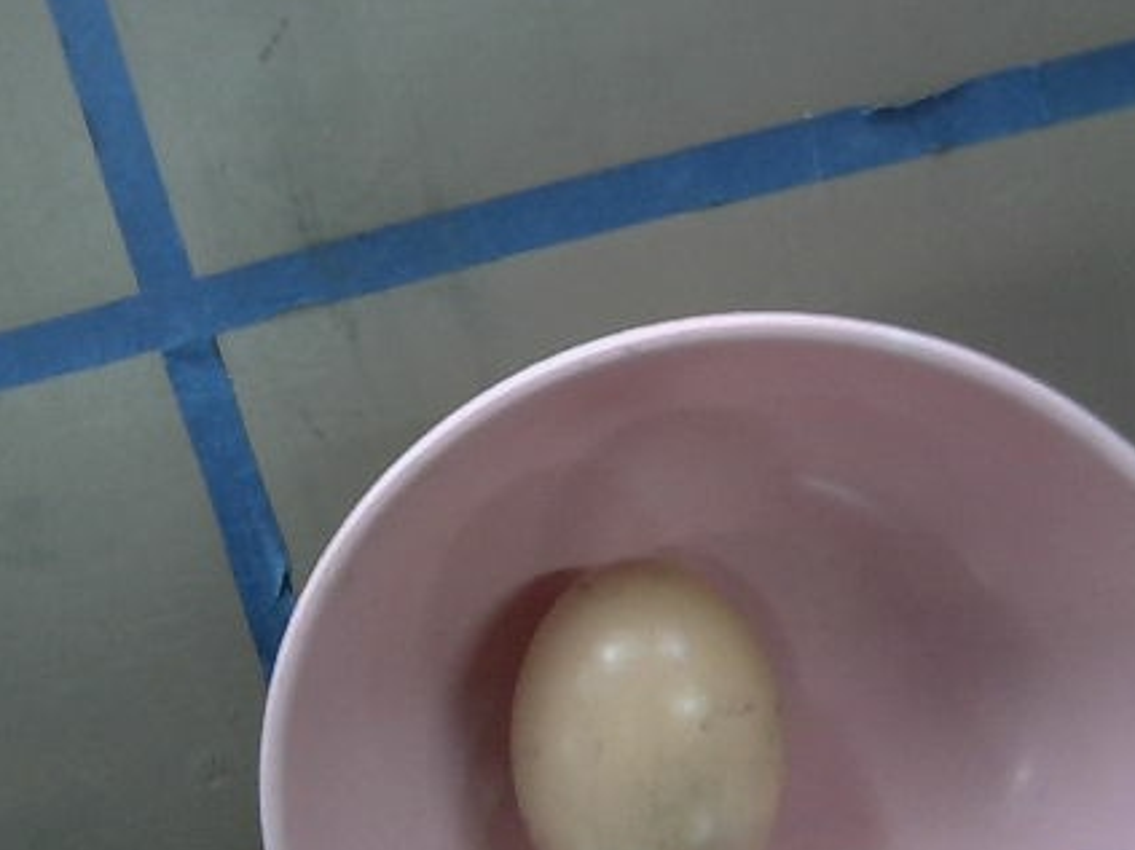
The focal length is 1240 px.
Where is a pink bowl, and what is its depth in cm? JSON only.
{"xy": [1034, 682], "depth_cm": 19.3}
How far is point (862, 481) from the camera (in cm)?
19.7
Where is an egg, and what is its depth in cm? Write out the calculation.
Location: (645, 709)
Endpoints: (511, 746), (782, 746)
Size in the image = 782 - 511 = 271 px
Real size ≈ 4.2 cm
Depth = focal length · real size / size in the image = 1240 · 4.2 / 271 = 19.2 cm
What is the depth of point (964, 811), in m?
0.204
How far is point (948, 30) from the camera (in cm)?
19.5
